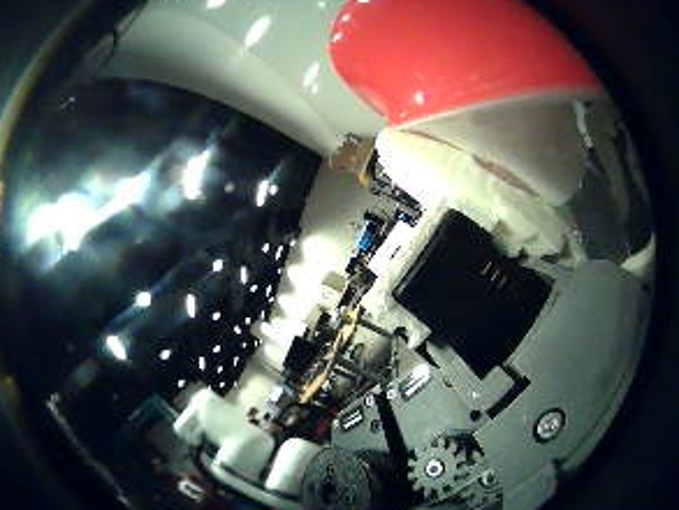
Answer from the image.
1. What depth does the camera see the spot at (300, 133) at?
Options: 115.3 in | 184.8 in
115.3 in
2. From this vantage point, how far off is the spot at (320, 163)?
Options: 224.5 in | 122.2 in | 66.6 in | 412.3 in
224.5 in
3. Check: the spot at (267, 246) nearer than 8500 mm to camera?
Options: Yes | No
Yes
